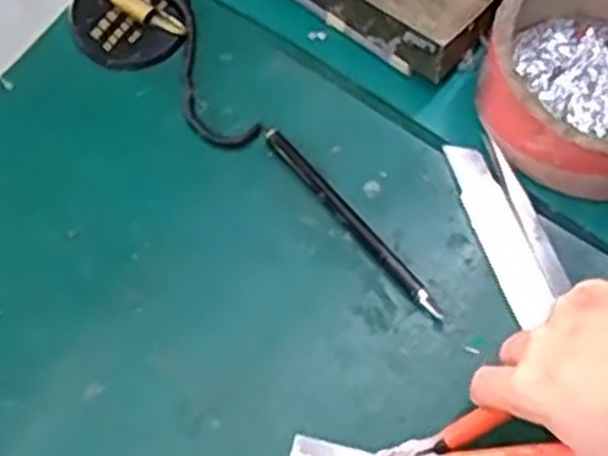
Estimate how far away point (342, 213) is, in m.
0.464
